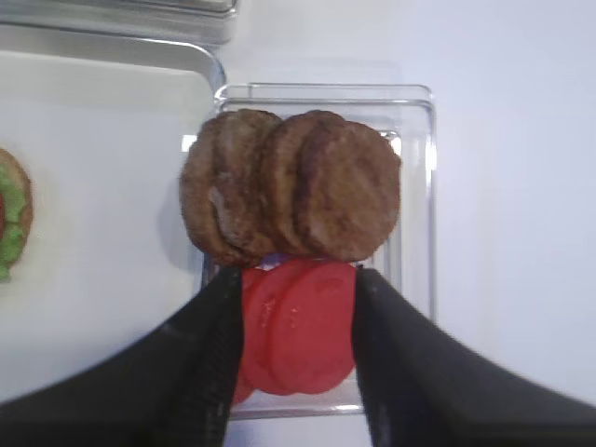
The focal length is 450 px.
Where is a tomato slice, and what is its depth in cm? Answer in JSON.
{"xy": [311, 358], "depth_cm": 27.9}
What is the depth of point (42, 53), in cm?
30.7
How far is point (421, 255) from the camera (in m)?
0.322
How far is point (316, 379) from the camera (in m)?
0.280
